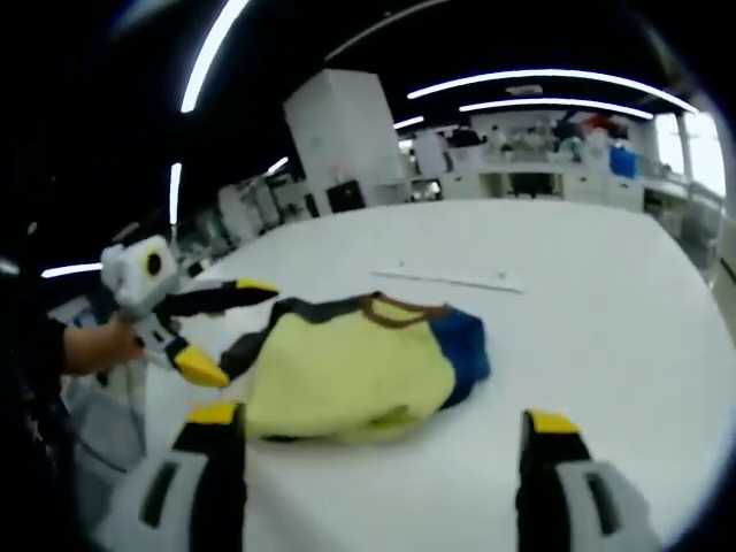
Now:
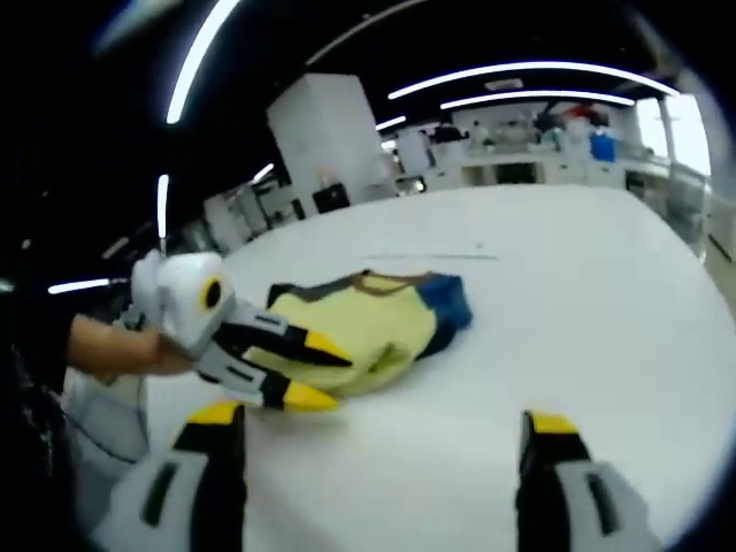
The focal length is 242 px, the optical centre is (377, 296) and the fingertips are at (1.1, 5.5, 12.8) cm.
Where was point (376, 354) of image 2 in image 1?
[386, 403]
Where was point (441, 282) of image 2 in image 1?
[459, 321]
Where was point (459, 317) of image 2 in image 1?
[478, 369]
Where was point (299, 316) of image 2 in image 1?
[302, 342]
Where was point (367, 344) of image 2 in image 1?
[376, 389]
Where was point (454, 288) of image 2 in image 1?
[474, 332]
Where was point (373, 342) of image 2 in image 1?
[382, 387]
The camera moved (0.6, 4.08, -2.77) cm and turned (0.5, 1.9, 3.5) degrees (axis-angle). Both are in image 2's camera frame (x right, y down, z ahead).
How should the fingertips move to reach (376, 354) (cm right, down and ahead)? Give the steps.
Match in image 1: (386, 403)
Lens distortion: too large to triangulate
Estimated depth ≈ 22.1 cm
Right of the camera = (x − centre x) × depth / focal length = (376 − 377) × 22.1 / 242 = -0.1 cm
Down from the camera = (y − centre y) × depth / focal length = (354 − 296) × 22.1 / 242 = 5.3 cm
Offset = (right, down, depth) − fingertips = (-0.1, 5.3, 22.1) − (1.1, 5.5, 12.8) = (-1.2, -0.2, 9.3) cm
Between the fingers? no
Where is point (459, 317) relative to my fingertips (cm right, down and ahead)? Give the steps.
Match in image 1: (478, 369)
Lens distortion: too large to triangulate
Estimated depth ≈ 24.9 cm
Right of the camera ≈ 8.8 cm
Down from the camera ≈ 2.3 cm
Offset = (right, down, depth) − fingertips = (8.8, 2.3, 24.9) − (1.1, 5.5, 12.8) = (7.7, -3.2, 12.1) cm
Between the fingers? no
